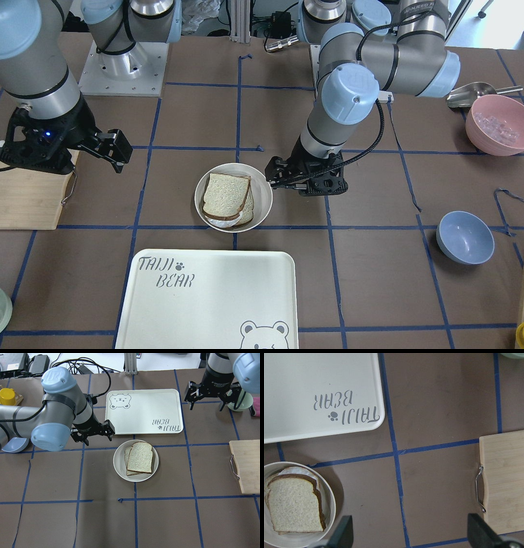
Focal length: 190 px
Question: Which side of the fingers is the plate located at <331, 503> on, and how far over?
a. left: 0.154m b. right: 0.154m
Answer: a. left: 0.154m

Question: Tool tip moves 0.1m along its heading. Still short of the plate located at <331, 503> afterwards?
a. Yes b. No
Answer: a. Yes

